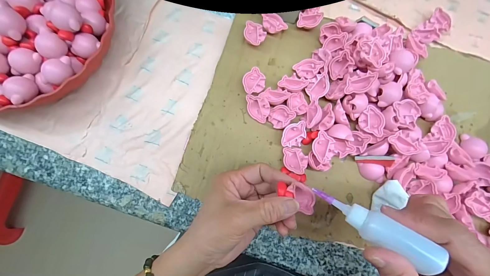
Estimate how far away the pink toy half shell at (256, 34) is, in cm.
32.0
